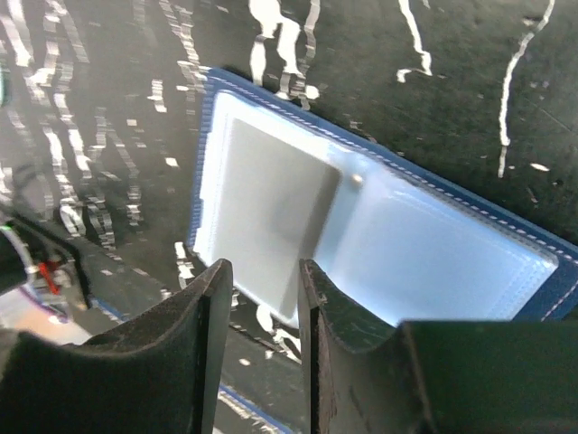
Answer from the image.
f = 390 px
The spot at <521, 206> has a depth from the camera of 12.2 cm.
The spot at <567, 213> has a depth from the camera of 11.6 cm.
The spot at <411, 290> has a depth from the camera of 14.4 cm.
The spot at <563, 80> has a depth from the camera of 10.5 cm.
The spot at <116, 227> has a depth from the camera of 27.9 cm.
